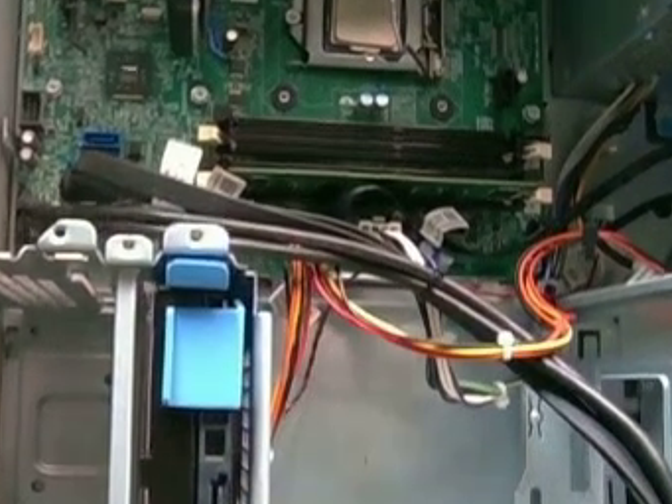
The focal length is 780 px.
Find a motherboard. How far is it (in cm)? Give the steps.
Location: (308, 10)
Opposite edges: (24, 55), (544, 55)
Apparent size = 544 - 24 = 520 px
Physical size: about 24.3 cm
Depth = focal length * physical size / apparent size = 780 * 24.3 / 520 = 36.5 cm
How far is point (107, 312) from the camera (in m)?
0.35
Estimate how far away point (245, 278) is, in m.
0.21
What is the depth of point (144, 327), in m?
0.21
